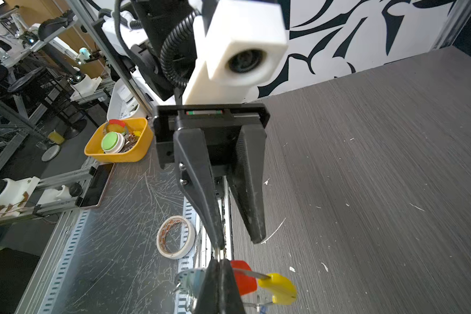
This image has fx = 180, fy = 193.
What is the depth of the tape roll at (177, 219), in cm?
45.5
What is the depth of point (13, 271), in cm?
60.6
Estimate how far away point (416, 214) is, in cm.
35.2
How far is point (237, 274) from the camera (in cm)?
7.8
